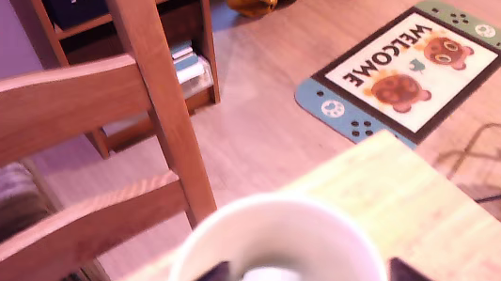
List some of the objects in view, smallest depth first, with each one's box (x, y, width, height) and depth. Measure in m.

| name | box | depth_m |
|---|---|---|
| book | [170, 40, 24, 20] | 1.184 |
| book | [175, 56, 30, 28] | 1.210 |
| book | [174, 52, 25, 18] | 1.212 |

